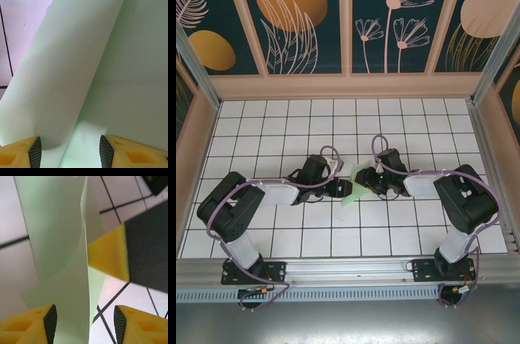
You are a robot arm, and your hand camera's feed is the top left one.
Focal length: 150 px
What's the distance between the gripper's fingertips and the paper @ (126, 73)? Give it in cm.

about 5.4 centimeters

